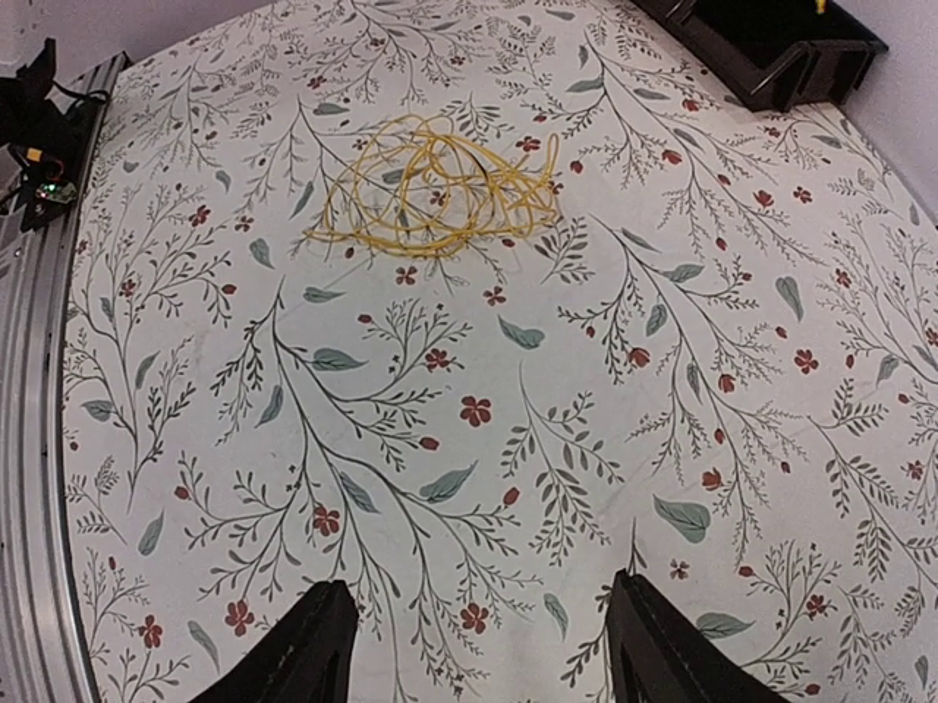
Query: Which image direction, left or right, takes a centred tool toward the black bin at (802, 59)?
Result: Right.
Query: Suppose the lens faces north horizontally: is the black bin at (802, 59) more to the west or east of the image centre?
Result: East.
